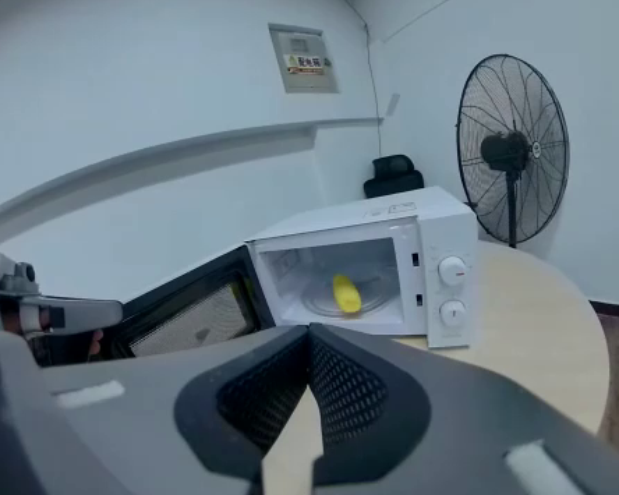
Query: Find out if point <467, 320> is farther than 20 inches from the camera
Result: Nope.
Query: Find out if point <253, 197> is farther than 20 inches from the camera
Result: Yep.
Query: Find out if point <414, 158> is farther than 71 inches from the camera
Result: Nope.
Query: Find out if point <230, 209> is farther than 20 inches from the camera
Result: Yep.
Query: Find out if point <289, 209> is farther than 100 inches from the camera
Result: Nope.
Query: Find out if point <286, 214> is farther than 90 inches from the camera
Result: Nope.
